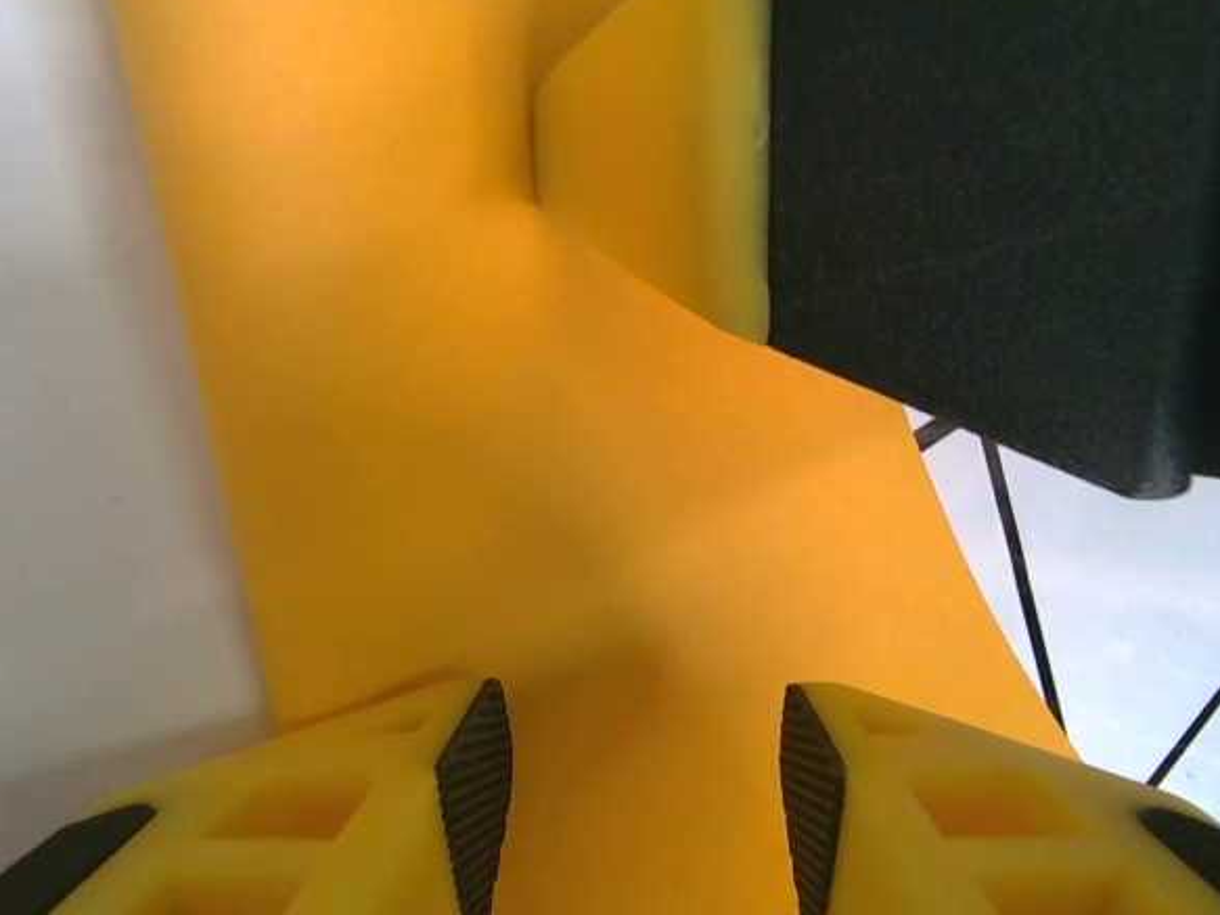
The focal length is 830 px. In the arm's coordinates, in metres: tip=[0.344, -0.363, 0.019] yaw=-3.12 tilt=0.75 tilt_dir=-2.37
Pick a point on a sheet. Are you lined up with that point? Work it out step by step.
Sheet: at (488, 434)
Spot straight below the gripper: (593, 694)
Offset right in the image ≈ -0.014 m
Offset up in the image ≈ 0.032 m
Image right, in the arm's axes = (cos(yaw), sin(yaw)) = (cos(-3.12), sin(-3.12)) = (-1.000, -0.022)
Image up, in the arm's axes = (-sin(yaw), cos(yaw)) = (0.022, -1.000)
Move = offset right × image right + offset up × image up = -0.014 × (-1.000, -0.022) + 0.032 × (0.022, -1.000) = (0.015, -0.032) m
Goal = tip + move = (0.344, -0.363) + (0.015, -0.032) = (0.359, -0.395) m
Length of the move = √(0.015² + (-0.032)²) = 0.035 m
Lined up (within 0.02 m)? 0.035 ≥ 0.02, so no
